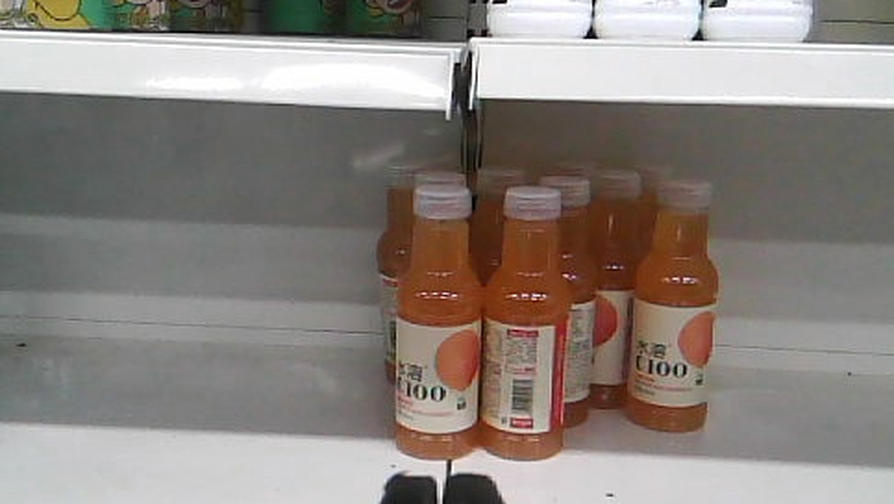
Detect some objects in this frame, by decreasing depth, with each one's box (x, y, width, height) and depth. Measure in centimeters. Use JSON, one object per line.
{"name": "orange juice bottle", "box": [590, 169, 50, 241], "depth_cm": 73.2}
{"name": "orange juice bottle", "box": [472, 167, 54, 117], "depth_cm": 70.4}
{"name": "orange juice bottle", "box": [627, 180, 91, 252], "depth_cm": 69.6}
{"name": "orange juice bottle", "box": [540, 176, 58, 252], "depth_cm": 68.4}
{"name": "orange juice bottle", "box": [481, 187, 91, 273], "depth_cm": 63.6}
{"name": "orange juice bottle", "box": [396, 183, 87, 277], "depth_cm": 63.6}

